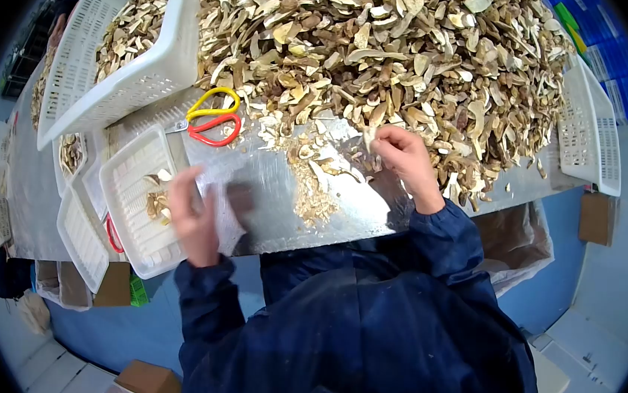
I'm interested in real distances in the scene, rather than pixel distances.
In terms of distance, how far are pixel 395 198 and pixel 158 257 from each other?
19.40 inches

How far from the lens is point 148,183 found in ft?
1.21

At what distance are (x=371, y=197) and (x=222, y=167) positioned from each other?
267 mm

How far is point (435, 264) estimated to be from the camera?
317 mm

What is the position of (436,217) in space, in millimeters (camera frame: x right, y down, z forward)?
(176, 29, 295)

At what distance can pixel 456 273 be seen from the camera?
0.30 metres

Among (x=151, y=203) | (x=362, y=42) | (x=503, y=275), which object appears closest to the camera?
(x=362, y=42)

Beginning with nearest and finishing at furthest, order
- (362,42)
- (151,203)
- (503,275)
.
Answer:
(362,42) < (151,203) < (503,275)

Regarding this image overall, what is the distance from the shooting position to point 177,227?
0.895ft

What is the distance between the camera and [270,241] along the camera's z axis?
39.8 cm

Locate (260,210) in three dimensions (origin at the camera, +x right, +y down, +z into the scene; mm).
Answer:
(-93, 25, 392)

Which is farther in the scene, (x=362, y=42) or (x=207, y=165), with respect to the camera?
(x=207, y=165)

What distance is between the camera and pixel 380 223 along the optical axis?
396 mm

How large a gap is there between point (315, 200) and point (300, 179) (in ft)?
0.14

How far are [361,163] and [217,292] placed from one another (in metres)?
0.31

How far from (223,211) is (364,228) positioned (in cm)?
25.4

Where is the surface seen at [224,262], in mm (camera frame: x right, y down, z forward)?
(-129, 93, 305)

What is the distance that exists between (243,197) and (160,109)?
26.5cm

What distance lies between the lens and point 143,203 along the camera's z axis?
14.65 inches

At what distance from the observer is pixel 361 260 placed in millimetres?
423

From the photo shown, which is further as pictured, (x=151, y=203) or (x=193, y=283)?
(x=151, y=203)

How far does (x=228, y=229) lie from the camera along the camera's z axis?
0.39 metres

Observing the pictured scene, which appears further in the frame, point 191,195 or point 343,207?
point 343,207
